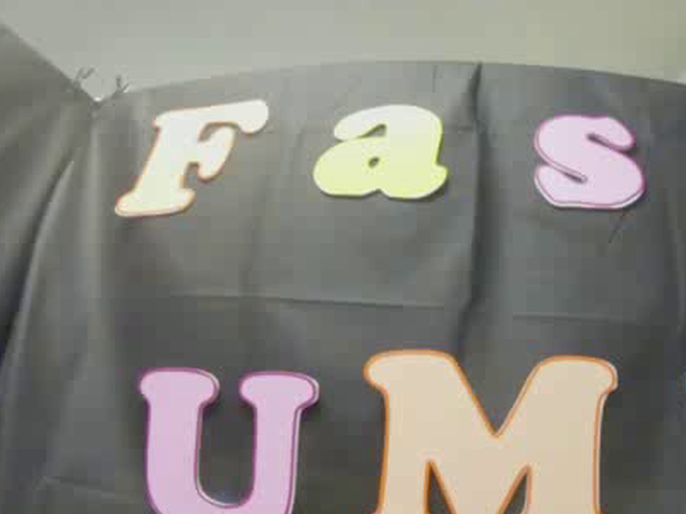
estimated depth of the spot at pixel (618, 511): 590 mm
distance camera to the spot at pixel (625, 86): 914 mm
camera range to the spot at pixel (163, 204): 972 mm
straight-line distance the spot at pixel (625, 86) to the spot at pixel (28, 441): 1263 mm
